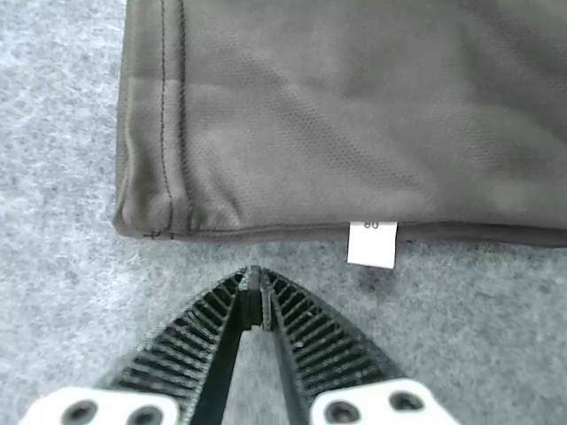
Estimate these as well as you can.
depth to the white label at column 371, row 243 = 4.9 inches
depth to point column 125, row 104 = 5.4 inches
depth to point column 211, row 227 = 5.1 inches
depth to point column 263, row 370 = 5.2 inches
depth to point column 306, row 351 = 3.5 inches
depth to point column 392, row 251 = 4.8 inches
